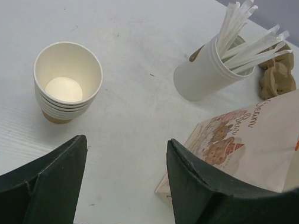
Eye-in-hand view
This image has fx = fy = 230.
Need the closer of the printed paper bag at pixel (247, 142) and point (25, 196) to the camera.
point (25, 196)
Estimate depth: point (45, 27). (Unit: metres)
0.475 m
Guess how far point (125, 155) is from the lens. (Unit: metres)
0.475 m
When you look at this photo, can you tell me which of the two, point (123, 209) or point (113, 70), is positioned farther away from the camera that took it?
point (113, 70)
